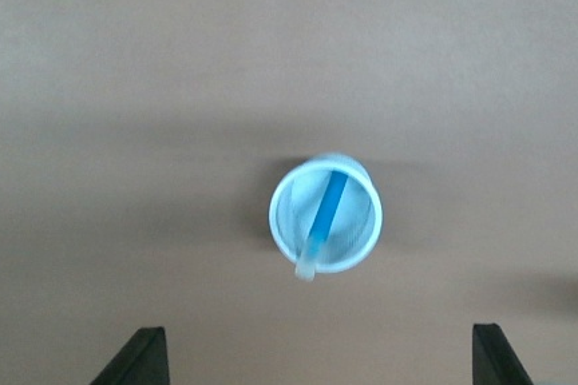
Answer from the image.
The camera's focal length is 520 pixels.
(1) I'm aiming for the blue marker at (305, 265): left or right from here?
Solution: left
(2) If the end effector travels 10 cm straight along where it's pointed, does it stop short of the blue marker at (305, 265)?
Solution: yes
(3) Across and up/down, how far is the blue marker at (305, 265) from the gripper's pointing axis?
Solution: 2.6 cm to the left, 6.1 cm down
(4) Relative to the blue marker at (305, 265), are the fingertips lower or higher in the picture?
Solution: lower
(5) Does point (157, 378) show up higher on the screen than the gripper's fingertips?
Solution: no
